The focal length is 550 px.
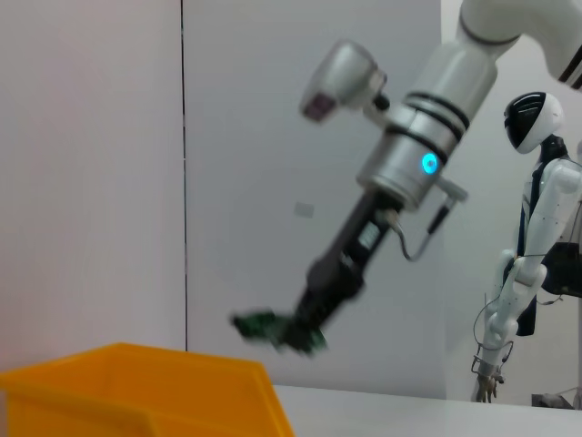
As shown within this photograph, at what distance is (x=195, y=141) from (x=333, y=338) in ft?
1.231

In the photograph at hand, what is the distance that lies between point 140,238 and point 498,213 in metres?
1.787

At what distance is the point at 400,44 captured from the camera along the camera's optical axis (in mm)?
794

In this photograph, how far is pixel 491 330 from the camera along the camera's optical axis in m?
1.776

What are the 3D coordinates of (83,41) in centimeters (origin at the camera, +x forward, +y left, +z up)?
(66.6, 24.0, 21.4)

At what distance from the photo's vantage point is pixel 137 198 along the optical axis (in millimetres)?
764

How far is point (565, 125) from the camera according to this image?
2.139 meters

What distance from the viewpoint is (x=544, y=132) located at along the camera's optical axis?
6.224 ft

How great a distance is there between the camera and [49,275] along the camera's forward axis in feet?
1.966

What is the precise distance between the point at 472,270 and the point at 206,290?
5.373 ft

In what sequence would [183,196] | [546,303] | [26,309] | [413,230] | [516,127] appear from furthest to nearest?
[546,303] > [516,127] > [183,196] > [413,230] > [26,309]

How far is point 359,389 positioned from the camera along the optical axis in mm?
798

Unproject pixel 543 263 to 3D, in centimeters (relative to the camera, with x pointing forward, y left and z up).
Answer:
(189.3, -87.2, -14.3)

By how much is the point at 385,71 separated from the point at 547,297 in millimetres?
1732

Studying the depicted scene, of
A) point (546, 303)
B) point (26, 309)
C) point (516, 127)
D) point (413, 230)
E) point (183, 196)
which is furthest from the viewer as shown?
point (546, 303)

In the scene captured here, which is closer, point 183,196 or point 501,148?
point 183,196

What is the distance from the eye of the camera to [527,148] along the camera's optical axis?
1918mm

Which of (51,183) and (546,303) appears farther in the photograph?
(546,303)

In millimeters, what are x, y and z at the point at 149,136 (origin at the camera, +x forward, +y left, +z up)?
(797, 195, 122)

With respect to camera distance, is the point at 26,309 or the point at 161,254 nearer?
the point at 26,309

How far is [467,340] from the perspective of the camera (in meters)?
2.283

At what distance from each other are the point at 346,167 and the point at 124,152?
0.314 meters

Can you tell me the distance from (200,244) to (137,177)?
16.7 cm
